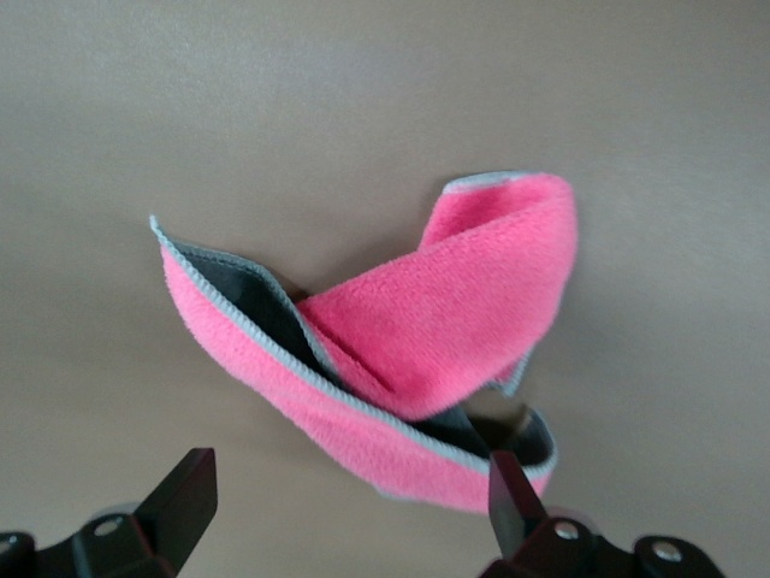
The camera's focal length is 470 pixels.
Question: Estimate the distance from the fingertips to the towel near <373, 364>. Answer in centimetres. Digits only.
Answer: 4.1

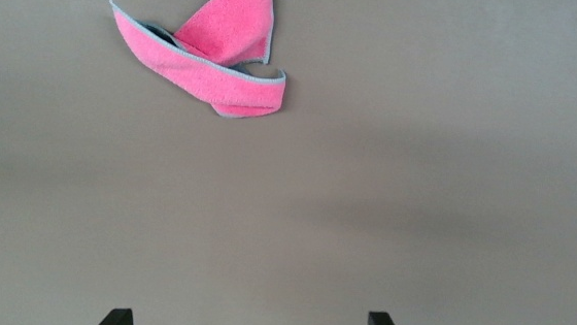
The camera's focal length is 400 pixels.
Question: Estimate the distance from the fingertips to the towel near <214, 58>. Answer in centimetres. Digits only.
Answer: 33.6

